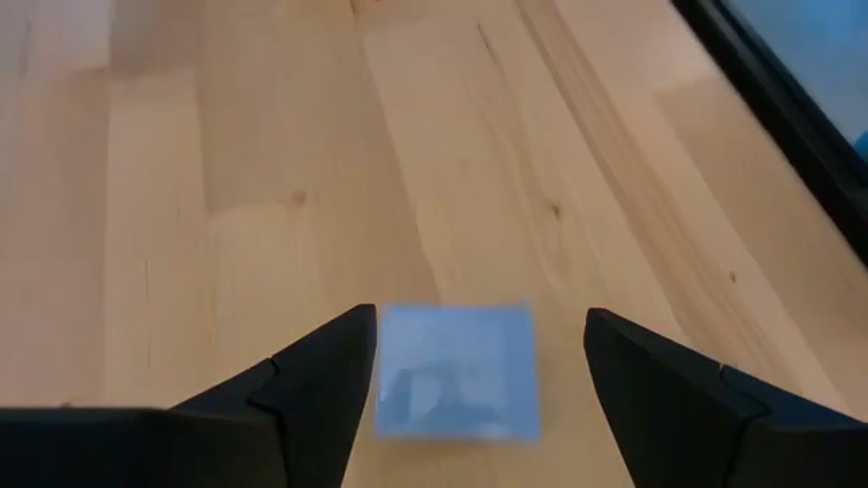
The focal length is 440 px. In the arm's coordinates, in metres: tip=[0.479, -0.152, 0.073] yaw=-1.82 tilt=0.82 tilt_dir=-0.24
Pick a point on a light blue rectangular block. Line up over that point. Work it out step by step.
Light blue rectangular block: at (456, 391)
Spot straight below the gripper: (469, 364)
Error right in the image ~ -0.004 m
Error up in the image ~ -0.009 m
Image right, in the arm's axes = (cos(yaw), sin(yaw)) = (cos(-1.82), sin(-1.82)) = (-0.247, -0.969)
Image up, in the arm's axes = (-sin(yaw), cos(yaw)) = (0.969, -0.247)
Move = error right * image right + error up * image up = -0.004 * (-0.247, -0.969) + (-0.009) * (0.969, -0.247) = (-0.008, 0.006) m
Goal = tip + move = (0.479, -0.152) + (-0.008, 0.006) = (0.471, -0.146) m
Distance to move = sqrt((-0.008)**2 + 0.006**2) = 0.010 m
Lined up before moving (within 0.02 m)? 0.010 < 0.02, so yes
